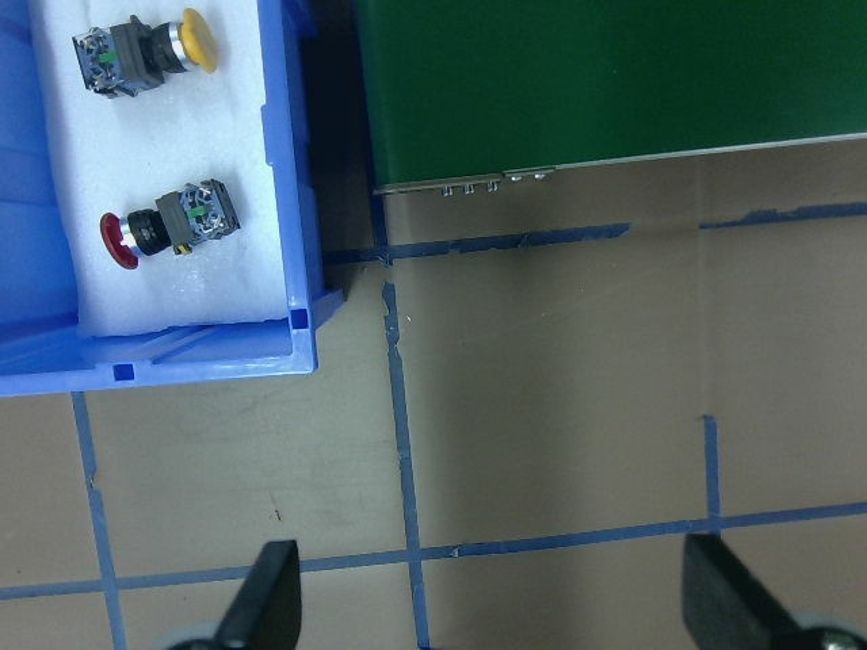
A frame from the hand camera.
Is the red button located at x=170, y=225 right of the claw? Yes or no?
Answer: no
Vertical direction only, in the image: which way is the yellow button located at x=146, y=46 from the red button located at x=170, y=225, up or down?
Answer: up
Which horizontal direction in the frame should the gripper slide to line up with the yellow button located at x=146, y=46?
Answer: left
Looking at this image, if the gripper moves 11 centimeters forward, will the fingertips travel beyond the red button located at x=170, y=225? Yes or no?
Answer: no
